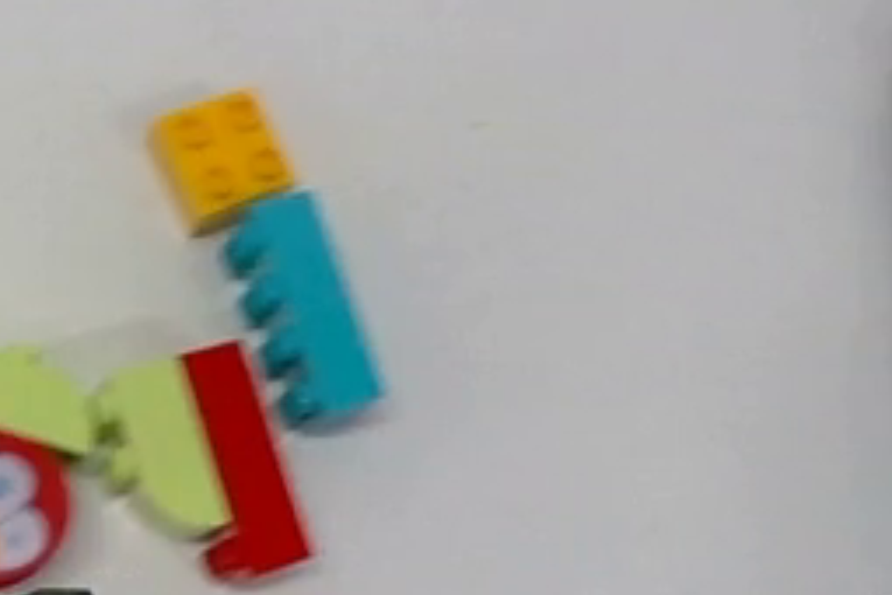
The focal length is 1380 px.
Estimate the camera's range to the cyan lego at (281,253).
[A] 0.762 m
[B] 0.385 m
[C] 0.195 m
B
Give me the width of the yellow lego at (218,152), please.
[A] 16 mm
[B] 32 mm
B
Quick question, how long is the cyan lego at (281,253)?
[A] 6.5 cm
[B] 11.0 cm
A
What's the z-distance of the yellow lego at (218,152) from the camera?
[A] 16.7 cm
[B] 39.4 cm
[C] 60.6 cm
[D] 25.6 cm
B
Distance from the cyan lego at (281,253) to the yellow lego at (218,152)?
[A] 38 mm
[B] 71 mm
A
